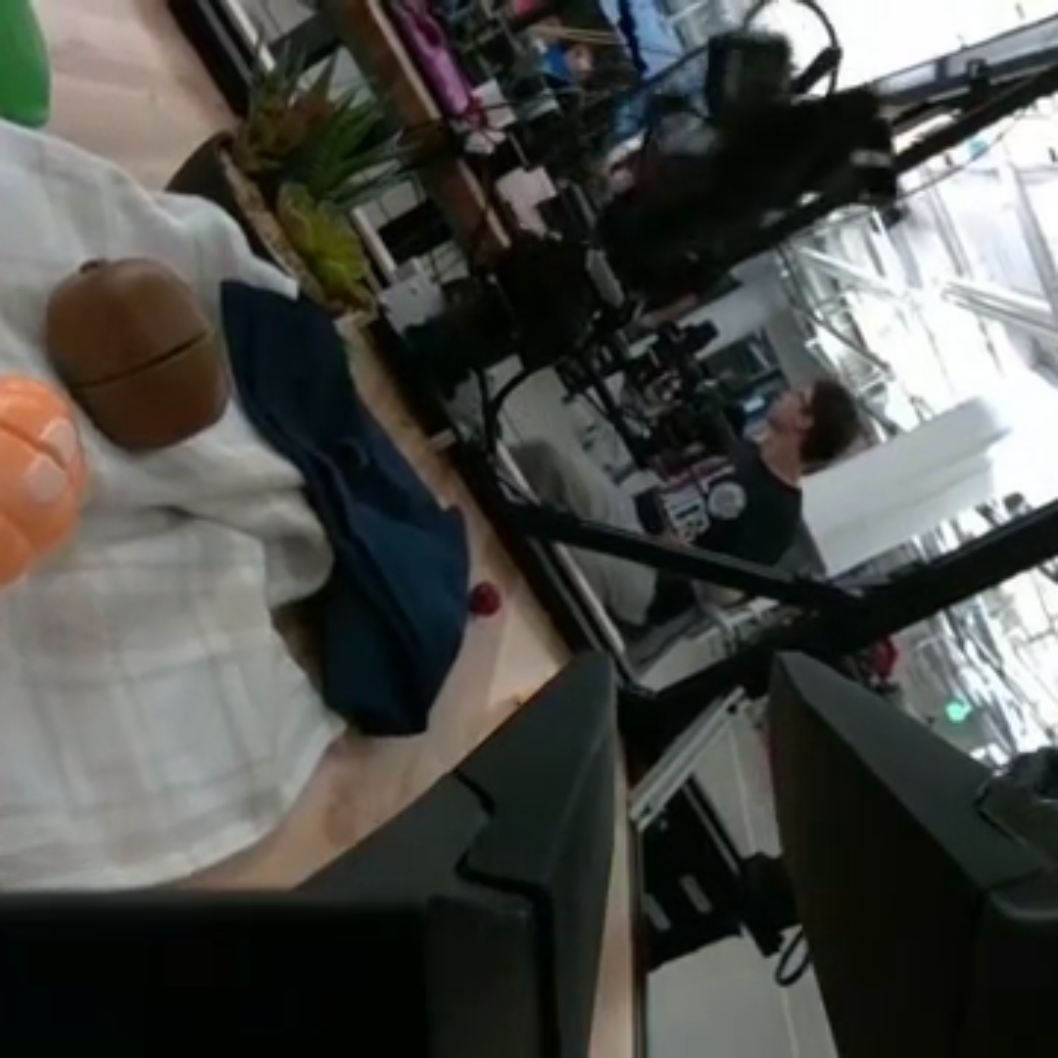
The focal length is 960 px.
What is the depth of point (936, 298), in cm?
480.6
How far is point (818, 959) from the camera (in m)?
0.088
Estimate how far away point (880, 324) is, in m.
4.897
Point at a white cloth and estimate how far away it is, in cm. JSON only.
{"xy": [69, 736], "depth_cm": 27.2}
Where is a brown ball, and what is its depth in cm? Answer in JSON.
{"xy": [133, 348], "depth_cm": 32.1}
